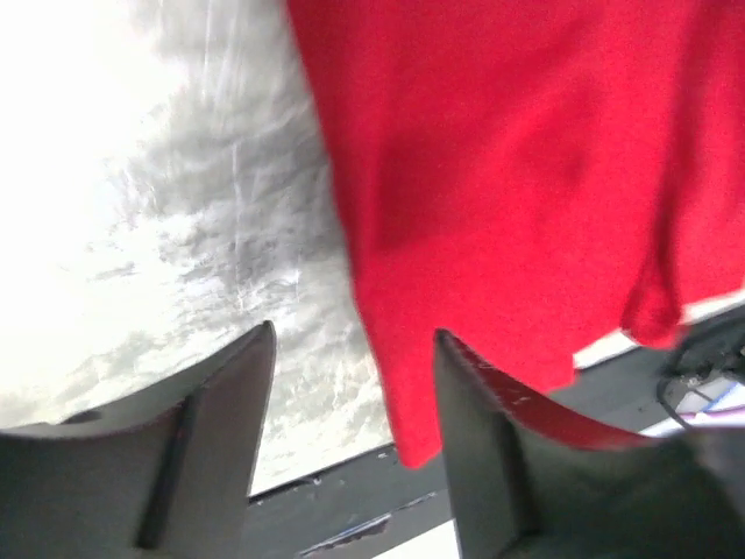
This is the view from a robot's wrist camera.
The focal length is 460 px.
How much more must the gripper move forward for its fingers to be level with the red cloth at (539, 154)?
0.083 m
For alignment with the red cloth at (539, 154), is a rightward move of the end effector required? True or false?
True
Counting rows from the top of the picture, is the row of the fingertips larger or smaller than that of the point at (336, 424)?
Smaller
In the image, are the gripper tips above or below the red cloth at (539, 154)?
Below
